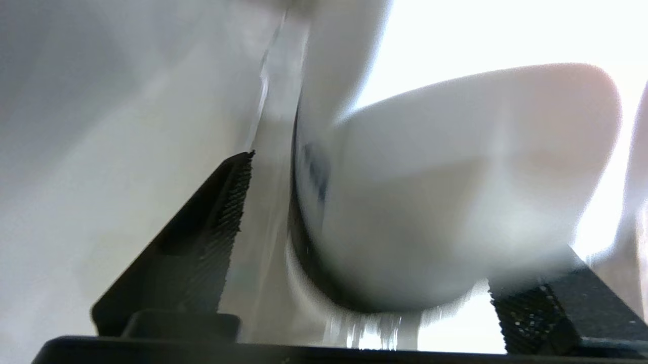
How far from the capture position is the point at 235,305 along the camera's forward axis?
24.5cm

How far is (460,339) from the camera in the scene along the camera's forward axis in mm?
249

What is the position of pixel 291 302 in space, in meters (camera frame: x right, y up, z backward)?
(-0.026, -0.093, -0.250)

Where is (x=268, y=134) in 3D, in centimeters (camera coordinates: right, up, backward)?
(-5.4, 4.5, -30.9)

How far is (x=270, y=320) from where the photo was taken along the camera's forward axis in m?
0.242

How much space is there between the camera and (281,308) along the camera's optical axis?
0.247 meters

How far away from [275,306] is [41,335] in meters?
0.149

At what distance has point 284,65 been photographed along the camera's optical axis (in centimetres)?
33.6

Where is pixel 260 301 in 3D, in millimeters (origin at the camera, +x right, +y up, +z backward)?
(-50, -92, -248)

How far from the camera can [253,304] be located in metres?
0.246

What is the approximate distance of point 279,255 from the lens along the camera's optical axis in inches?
10.42

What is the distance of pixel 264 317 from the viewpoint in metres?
0.243

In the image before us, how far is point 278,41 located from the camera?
1.114 ft
